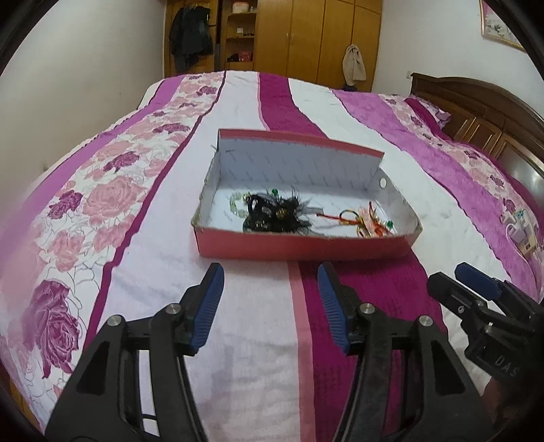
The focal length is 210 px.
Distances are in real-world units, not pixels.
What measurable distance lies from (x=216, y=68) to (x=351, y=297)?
313.6cm

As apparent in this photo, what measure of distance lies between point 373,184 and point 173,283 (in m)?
0.34

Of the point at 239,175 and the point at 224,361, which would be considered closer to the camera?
the point at 224,361

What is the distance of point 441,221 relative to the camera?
29.8 cm

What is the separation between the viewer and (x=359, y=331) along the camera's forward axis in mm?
66

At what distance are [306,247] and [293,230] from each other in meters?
0.02

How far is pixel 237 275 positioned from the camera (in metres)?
0.20

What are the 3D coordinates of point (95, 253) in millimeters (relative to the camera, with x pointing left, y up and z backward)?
(215, -45, -190)

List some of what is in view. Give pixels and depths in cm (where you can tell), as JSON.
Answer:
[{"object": "striped bedspread", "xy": [238, 323], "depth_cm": 16.5}, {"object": "dark headboard", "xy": [476, 113]}, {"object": "pale green bead bracelet", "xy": [238, 206]}, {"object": "red box", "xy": [302, 246], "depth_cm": 19.9}]

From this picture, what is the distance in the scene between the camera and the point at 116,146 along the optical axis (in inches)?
16.59

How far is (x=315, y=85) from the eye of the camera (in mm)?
1095

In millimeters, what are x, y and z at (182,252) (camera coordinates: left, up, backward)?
(94, -39, -213)

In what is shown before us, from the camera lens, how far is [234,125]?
1.820ft

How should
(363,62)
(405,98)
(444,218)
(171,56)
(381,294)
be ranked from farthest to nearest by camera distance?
(171,56) > (363,62) > (405,98) > (444,218) > (381,294)

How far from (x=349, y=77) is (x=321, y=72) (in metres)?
0.35

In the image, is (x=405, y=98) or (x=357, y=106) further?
(x=405, y=98)

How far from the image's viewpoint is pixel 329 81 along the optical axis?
2.15 m

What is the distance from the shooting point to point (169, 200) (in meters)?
0.28
